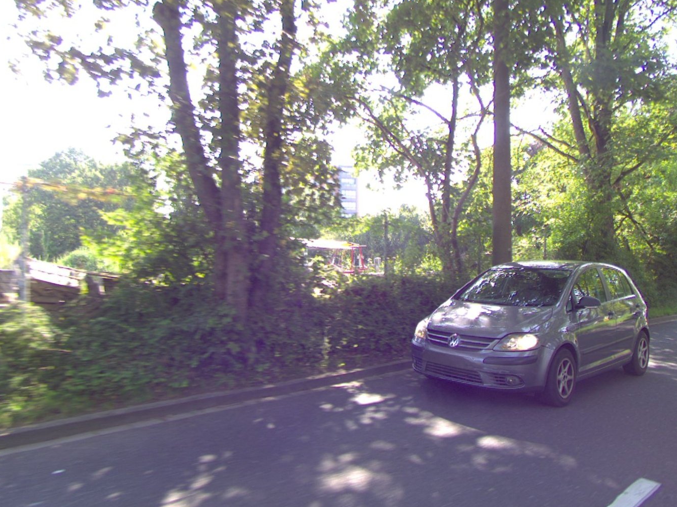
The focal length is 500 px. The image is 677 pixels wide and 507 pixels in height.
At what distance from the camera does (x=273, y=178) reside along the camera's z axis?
676cm

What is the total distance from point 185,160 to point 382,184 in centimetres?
868

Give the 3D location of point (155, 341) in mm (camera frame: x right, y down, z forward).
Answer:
(-2131, 987, 5681)

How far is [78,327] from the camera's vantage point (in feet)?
17.8

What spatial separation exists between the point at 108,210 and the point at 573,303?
6157mm

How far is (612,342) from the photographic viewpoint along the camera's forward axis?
248 inches

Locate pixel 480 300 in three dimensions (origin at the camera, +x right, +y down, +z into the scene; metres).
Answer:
(1.75, 0.56, 6.30)

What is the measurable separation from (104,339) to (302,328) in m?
2.67

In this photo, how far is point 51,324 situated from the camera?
16.8ft

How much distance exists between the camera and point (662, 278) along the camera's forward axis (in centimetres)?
1841

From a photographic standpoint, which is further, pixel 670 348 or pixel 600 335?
pixel 670 348

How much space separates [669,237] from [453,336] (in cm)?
1771

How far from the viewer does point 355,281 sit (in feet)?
27.4

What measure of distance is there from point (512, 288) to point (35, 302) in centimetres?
642

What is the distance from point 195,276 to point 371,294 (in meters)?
3.05

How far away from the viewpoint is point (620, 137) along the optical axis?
1520cm

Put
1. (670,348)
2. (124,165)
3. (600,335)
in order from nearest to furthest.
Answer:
(124,165)
(600,335)
(670,348)

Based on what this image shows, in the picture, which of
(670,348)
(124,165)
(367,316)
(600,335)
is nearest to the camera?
(124,165)

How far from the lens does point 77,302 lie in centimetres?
568

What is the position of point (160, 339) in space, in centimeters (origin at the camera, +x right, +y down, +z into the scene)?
(-203, 94, 558)

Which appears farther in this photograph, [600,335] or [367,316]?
[367,316]

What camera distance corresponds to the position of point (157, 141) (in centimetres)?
589

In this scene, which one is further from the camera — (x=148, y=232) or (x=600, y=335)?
(x=148, y=232)
